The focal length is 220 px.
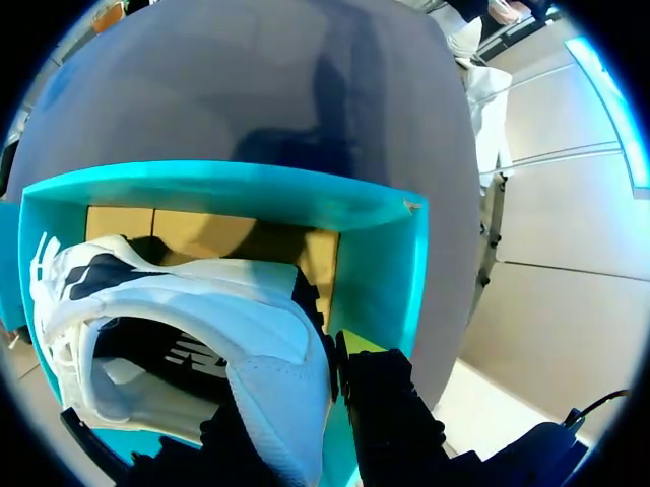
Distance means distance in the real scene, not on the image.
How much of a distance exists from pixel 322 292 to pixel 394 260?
0.128 meters

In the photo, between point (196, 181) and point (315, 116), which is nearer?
point (196, 181)

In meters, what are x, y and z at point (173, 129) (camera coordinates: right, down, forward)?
(-0.186, -0.147, 0.187)

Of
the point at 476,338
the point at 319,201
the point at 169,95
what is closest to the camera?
the point at 319,201

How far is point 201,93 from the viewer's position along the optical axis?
0.190m

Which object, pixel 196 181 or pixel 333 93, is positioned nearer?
pixel 196 181

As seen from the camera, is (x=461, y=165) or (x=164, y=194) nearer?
(x=164, y=194)

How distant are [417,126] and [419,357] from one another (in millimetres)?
336

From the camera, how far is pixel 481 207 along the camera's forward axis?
1221 millimetres

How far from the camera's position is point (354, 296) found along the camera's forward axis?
0.538 feet

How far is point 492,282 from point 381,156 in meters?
1.431

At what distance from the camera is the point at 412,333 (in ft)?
0.312

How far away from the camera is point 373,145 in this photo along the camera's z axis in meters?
0.237

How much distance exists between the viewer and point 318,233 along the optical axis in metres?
0.223

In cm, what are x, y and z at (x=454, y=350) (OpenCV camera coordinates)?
(21.8, 17.1, 28.0)

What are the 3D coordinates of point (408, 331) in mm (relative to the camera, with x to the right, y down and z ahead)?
(42, 41, 95)

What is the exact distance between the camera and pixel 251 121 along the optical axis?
207mm

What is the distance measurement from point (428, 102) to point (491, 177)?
4.180 ft

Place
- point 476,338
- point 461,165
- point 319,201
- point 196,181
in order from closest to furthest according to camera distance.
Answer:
point 196,181, point 319,201, point 461,165, point 476,338

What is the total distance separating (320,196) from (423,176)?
0.217 meters

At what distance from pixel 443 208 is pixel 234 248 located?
0.267 meters

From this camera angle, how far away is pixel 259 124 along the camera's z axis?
0.686 feet

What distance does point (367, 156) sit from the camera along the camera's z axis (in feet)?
0.772
